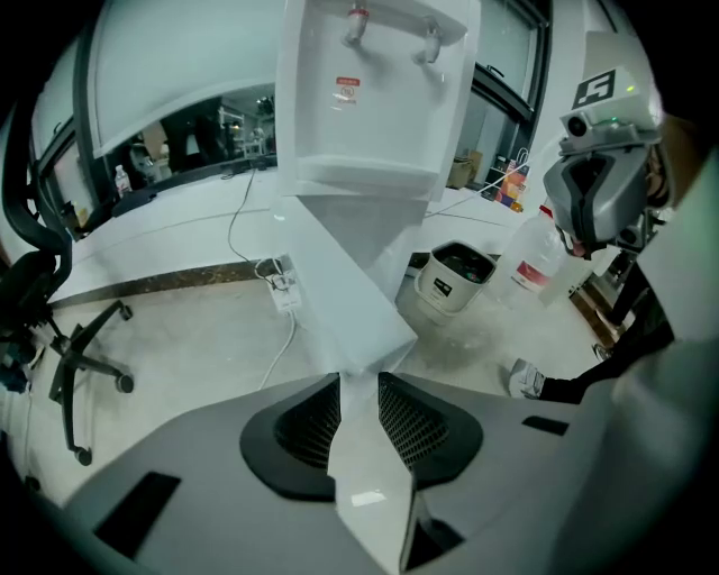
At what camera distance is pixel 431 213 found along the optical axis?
2.093 ft

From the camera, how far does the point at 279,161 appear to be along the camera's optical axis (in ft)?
0.634

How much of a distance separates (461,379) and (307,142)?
67.4 centimetres

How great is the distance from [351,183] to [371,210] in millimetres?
81

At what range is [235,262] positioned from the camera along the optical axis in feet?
1.858

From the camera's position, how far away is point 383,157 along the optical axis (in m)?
0.244

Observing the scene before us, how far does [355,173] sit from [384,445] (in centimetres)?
56.0

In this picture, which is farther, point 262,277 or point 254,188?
point 262,277

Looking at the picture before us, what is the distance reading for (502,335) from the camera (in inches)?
22.23

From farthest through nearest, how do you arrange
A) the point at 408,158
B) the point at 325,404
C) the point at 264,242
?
the point at 264,242, the point at 408,158, the point at 325,404

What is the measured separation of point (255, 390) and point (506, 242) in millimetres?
1406

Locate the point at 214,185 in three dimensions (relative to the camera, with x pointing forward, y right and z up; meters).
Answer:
(0.384, -0.456, 0.326)

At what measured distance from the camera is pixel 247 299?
1.838 feet

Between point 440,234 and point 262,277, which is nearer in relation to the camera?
point 262,277

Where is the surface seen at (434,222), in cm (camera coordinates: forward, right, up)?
(66.7, 32.3, 28.7)

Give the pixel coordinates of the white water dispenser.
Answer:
[378,100]

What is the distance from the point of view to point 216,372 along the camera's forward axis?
14.50 inches

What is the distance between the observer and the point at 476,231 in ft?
2.452
